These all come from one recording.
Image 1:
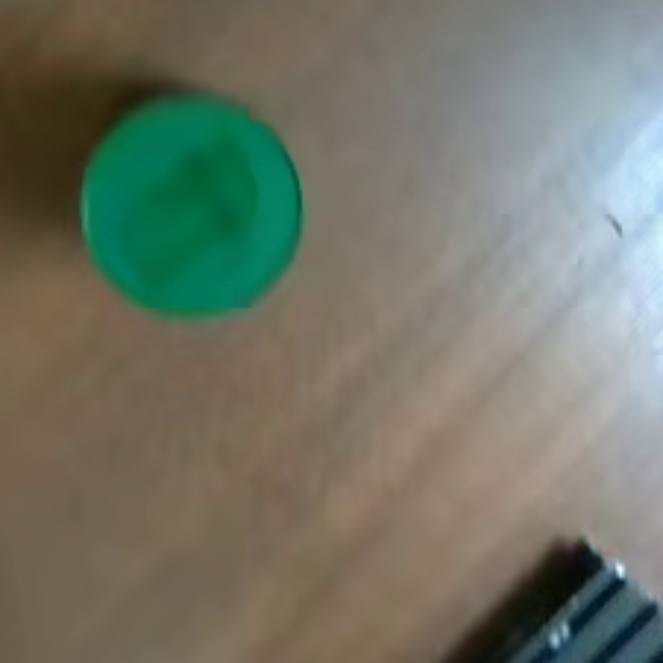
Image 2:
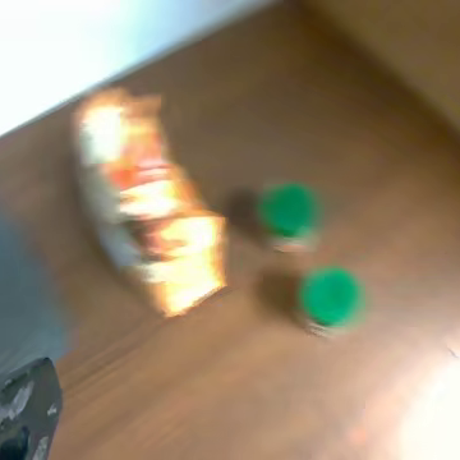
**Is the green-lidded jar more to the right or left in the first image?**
Left.

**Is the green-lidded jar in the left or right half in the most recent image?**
Right.

